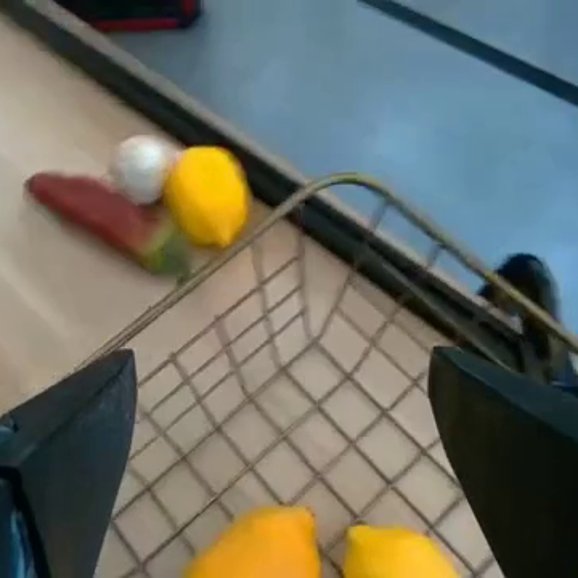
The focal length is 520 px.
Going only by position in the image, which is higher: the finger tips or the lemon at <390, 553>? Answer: the finger tips
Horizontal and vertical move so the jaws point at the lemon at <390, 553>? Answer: 6.3 centimeters to the right / 13.7 centimeters down
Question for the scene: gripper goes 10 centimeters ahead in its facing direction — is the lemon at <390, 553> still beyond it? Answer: no
